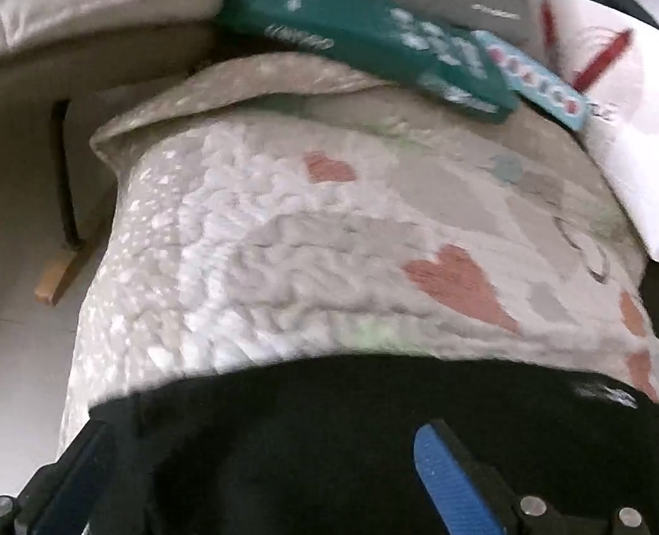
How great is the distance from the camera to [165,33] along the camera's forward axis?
263 mm

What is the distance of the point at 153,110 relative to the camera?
265 mm

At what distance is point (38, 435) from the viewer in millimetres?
349

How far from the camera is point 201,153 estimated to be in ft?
0.860

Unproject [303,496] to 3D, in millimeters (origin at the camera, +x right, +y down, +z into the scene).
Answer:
(-8, 96, 143)

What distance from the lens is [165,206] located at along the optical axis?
23.1 cm

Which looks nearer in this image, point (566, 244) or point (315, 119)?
point (315, 119)

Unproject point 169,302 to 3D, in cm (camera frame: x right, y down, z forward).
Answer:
(-8.4, 1.8, 19.2)

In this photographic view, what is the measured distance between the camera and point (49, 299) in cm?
40.2

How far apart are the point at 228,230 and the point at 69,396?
0.461ft

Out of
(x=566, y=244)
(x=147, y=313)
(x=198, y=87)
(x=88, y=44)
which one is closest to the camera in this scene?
(x=147, y=313)

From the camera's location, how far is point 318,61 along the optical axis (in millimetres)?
336

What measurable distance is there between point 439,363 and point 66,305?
49.8cm

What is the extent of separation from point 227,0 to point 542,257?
0.394m

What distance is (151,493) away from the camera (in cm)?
12.0

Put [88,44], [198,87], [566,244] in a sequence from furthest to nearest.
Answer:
[566,244]
[198,87]
[88,44]

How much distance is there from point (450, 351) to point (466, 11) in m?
0.522

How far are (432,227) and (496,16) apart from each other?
44.1 cm

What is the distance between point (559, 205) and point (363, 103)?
0.333 metres

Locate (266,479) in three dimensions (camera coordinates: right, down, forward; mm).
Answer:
(-24, 88, 143)

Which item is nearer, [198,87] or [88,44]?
[88,44]

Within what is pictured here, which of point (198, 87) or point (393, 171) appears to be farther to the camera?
point (393, 171)

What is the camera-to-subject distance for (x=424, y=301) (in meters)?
0.245
